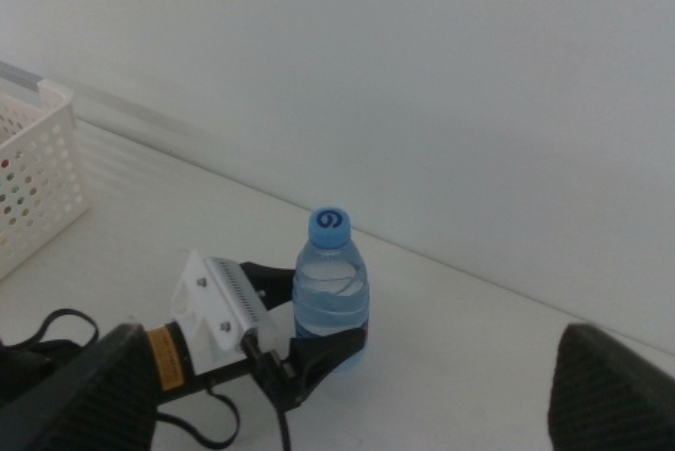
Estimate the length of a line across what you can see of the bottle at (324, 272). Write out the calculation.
Real size ≈ 5.4 cm
Endpoints: (296, 272), (365, 272)
Size in pixels = 365 - 296 = 69 px
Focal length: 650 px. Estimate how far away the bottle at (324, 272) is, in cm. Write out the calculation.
Depth = focal length × real size / size in pixels = 650 × 5.4 / 69 = 50.9 cm
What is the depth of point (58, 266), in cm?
66.8
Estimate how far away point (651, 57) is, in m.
0.439
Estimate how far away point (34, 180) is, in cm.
64.0
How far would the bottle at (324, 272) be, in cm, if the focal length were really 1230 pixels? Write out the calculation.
Depth = focal length × real size / size in pixels = 1230 × 5.4 / 69 = 96.3 cm
